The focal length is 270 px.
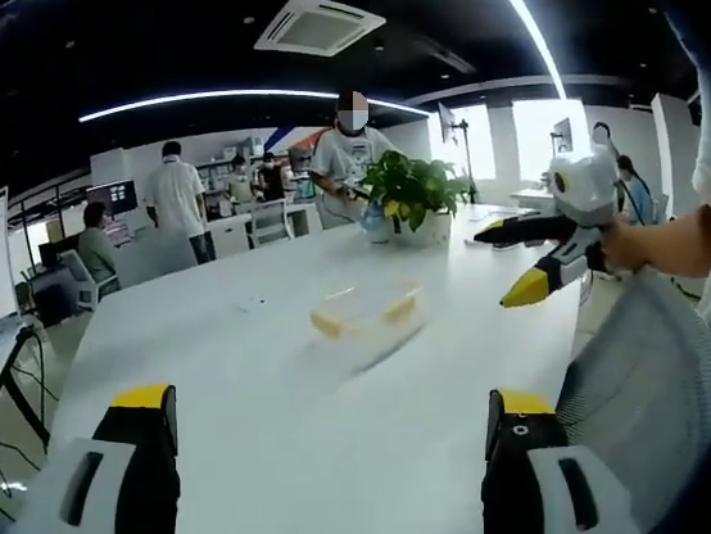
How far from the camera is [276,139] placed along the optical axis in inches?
218.30

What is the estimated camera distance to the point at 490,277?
59.0 centimetres

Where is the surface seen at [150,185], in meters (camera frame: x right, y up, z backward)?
(-1.931, 0.783, -1.954)

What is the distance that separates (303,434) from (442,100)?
630.2cm

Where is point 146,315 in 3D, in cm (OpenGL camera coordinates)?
(-54.8, -13.0, -55.4)

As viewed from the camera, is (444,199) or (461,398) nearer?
(461,398)

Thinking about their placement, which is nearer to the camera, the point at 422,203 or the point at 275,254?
the point at 422,203

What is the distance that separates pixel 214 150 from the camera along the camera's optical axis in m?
4.720

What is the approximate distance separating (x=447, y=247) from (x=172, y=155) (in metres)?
2.615

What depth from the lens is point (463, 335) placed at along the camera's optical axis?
393 millimetres

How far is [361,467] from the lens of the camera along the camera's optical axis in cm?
20.1

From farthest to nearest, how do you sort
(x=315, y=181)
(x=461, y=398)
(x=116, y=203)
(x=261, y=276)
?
(x=116, y=203) → (x=315, y=181) → (x=261, y=276) → (x=461, y=398)

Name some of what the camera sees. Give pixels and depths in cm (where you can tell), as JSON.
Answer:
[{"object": "potted green plant", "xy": [411, 191], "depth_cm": 82.9}, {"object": "white table", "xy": [252, 384], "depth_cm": 32.5}, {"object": "clear plastic food container", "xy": [366, 320]}]

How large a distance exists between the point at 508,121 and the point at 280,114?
15.862ft

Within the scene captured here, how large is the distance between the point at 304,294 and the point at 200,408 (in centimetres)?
37.3

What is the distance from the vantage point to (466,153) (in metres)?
2.186

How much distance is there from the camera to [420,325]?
1.446ft

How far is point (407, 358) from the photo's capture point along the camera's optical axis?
359 millimetres
